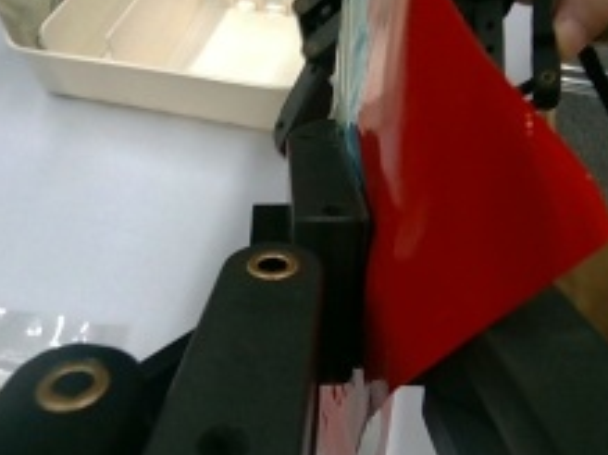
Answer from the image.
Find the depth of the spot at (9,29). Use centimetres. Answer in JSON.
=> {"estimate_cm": 39.0}
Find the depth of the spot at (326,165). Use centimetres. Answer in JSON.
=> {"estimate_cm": 10.0}
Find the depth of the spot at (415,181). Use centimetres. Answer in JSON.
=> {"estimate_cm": 7.4}
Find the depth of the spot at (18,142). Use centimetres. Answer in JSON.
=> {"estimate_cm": 41.0}
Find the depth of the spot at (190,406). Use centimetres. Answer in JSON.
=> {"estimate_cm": 5.7}
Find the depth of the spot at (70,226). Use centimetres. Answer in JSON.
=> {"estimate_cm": 36.8}
